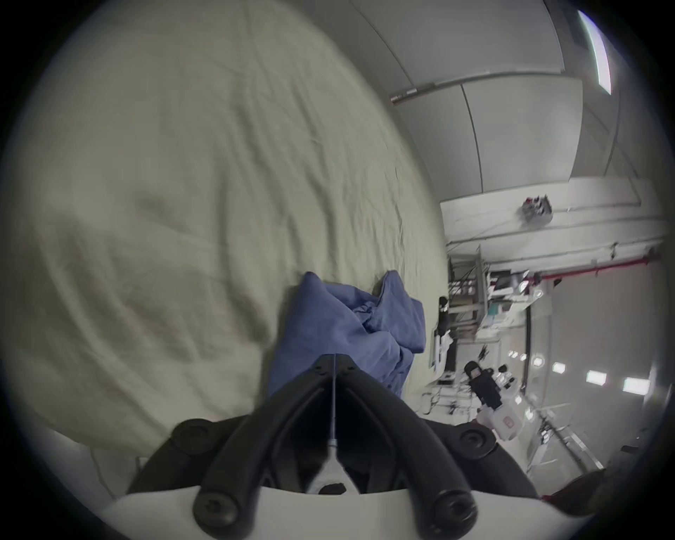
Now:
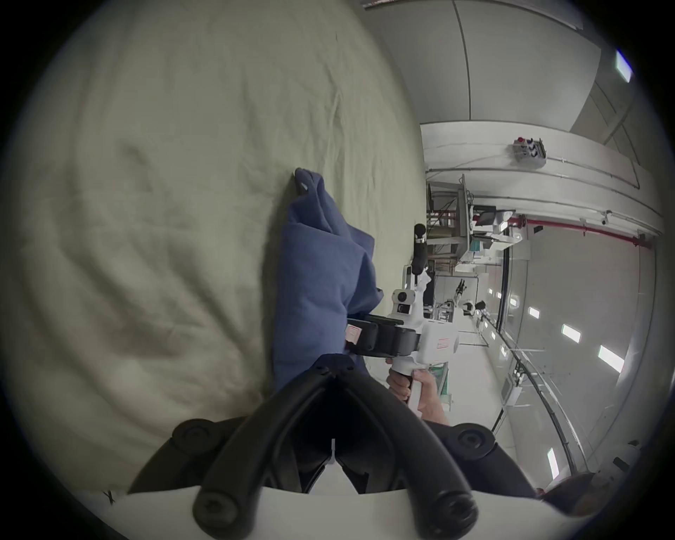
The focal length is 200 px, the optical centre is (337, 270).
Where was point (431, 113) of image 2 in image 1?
[450, 191]
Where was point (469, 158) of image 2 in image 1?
[483, 228]
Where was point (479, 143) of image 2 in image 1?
[491, 213]
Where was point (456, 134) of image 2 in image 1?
[472, 207]
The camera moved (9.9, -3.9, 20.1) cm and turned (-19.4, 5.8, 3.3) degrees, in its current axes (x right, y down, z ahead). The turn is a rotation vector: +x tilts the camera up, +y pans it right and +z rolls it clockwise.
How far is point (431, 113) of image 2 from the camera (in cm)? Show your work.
Match in image 1: (450, 191)
Lens distortion: too large to triangulate
Depth by eye: about 122.9 cm
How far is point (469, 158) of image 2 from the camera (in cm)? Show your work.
Match in image 1: (483, 228)
Lens distortion: too large to triangulate
Depth by eye: about 169.8 cm
